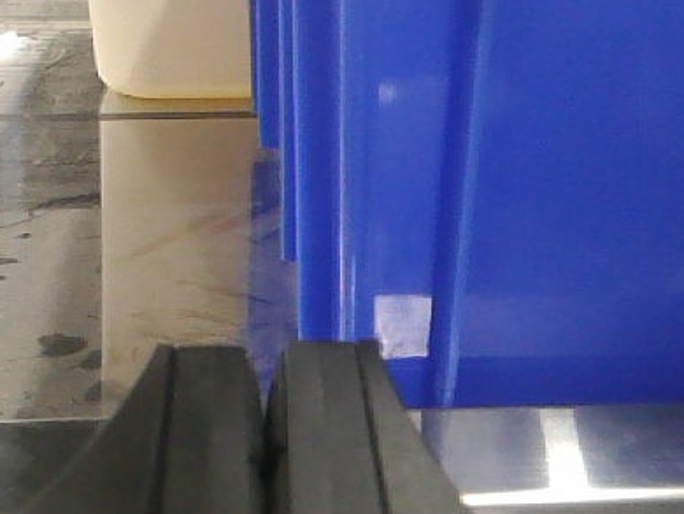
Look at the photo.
the bin at pixel [565, 116] to the spot at pixel [221, 367] depth separation - 119 mm
which farther the spot at pixel [523, 242] vs the spot at pixel [207, 360] - the spot at pixel [523, 242]
distance camera to the spot at pixel [11, 148] - 465 mm
distance camera to the spot at pixel [220, 362] - 103 mm
depth to the spot at pixel [149, 342] - 295 mm
